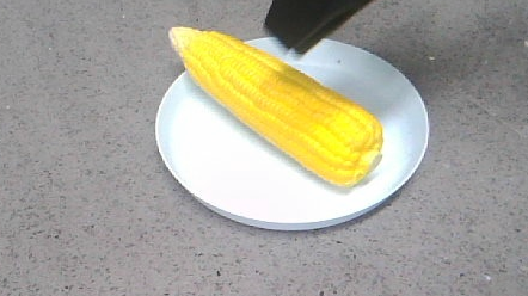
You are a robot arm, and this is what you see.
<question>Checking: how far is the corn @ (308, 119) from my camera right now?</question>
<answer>361 mm or so.</answer>
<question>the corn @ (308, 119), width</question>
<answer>47 mm</answer>
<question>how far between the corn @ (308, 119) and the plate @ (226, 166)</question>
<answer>Approximately 67 mm.</answer>
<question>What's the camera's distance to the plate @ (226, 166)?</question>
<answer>The depth is 397 mm.</answer>
